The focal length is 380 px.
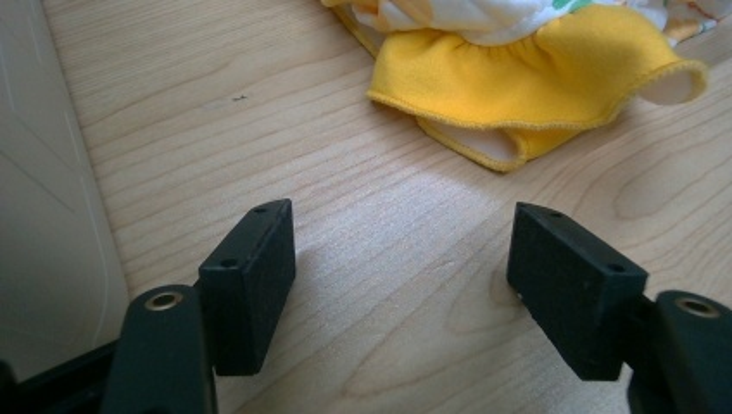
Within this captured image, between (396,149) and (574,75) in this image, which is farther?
(396,149)

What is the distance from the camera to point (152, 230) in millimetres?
113

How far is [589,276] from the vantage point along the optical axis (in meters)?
0.066

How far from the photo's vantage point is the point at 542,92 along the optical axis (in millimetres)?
113

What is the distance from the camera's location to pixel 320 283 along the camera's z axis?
0.106 m

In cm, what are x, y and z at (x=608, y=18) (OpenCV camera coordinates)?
(6.4, -5.0, 9.8)

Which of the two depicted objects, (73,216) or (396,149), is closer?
(73,216)

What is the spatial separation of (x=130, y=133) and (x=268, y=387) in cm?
10.0

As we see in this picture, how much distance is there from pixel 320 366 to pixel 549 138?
0.093 metres

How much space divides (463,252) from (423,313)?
22 mm

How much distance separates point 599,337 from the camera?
2.57 inches

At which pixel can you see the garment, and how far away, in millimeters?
(525, 81), 118 millimeters

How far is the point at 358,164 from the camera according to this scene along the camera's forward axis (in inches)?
4.94

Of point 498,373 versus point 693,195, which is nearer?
point 498,373

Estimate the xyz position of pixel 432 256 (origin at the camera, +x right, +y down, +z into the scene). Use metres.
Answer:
(0.019, 0.014, 0.110)

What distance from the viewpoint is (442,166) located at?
126 mm

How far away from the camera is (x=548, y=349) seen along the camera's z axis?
98 millimetres

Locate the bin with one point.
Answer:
(47, 214)

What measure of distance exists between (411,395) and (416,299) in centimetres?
2.4
